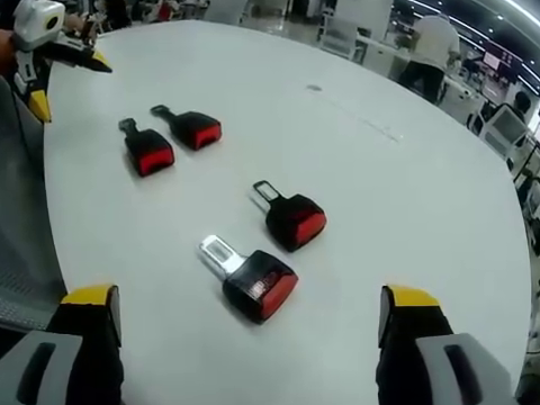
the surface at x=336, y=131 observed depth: 47.6 centimetres
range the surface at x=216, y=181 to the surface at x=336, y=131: 30.1 centimetres
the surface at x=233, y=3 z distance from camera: 132.3 centimetres
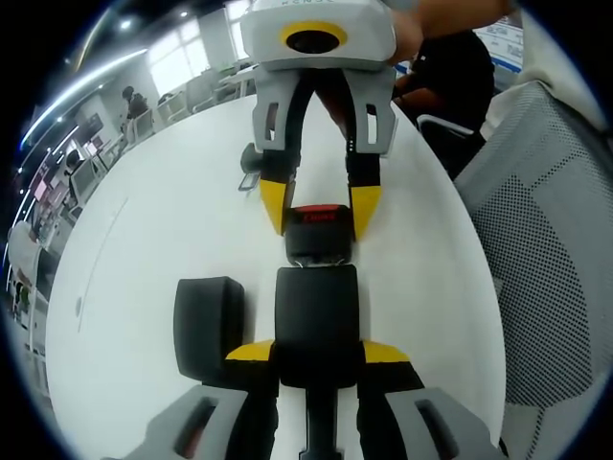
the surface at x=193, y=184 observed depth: 23.8 centimetres
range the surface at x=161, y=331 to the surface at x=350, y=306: 16.7 centimetres
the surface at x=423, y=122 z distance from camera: 54.6 centimetres
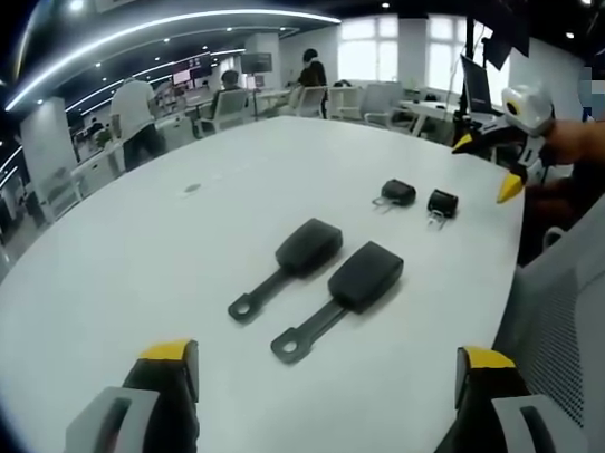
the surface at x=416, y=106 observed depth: 178.6 centimetres
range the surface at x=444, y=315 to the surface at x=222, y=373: 22.4 centimetres
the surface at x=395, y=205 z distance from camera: 36.7 centimetres
